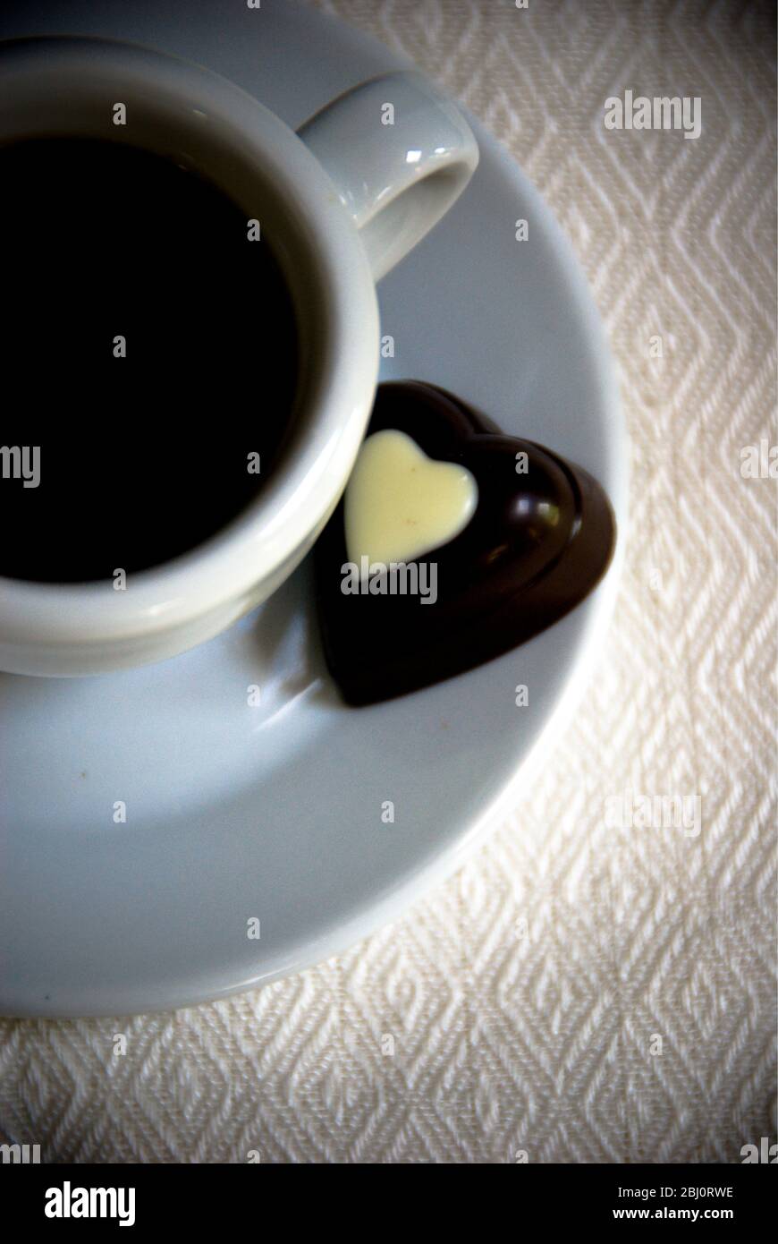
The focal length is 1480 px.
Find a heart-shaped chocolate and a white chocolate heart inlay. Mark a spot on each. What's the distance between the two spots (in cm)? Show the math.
Heart-shaped chocolate: at (465, 570), depth ~ 17.8 cm
White chocolate heart inlay: at (404, 500), depth ~ 17.9 cm
Difference across the image ~ 1.1 cm
Depth difference = 17.9 - 17.8 = 0.1 cm
Total distance = sqrt(difference across the image**2 + depth difference**2) = sqrt(1.1**2 + 0.1**2) = 1.1 cm
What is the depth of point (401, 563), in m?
0.179
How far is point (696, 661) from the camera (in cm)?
22.6
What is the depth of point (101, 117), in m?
0.162
